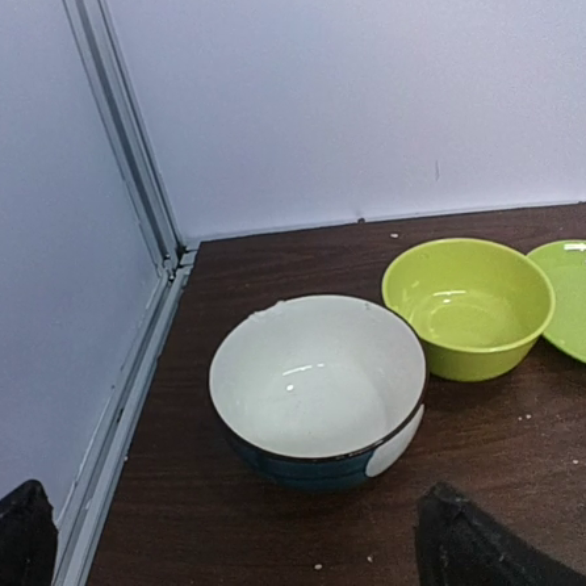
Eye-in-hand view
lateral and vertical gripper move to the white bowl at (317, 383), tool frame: 4.9 centimeters right, then 7.1 centimeters down.
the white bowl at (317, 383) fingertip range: 16.7 centimeters.
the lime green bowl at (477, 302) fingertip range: 26.5 centimeters.
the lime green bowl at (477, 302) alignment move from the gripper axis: 17.6 centimeters right, then 4.4 centimeters down.
